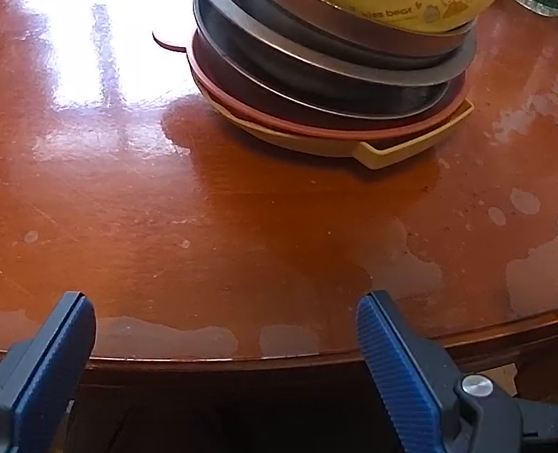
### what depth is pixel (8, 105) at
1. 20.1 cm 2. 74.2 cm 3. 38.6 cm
1

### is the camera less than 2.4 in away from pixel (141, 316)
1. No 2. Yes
1

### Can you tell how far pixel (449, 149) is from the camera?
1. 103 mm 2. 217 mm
2

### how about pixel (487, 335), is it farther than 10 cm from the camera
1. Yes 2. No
1

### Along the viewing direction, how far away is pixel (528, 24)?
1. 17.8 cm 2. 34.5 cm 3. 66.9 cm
2

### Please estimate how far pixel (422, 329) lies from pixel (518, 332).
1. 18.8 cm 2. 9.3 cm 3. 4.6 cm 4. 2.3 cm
3

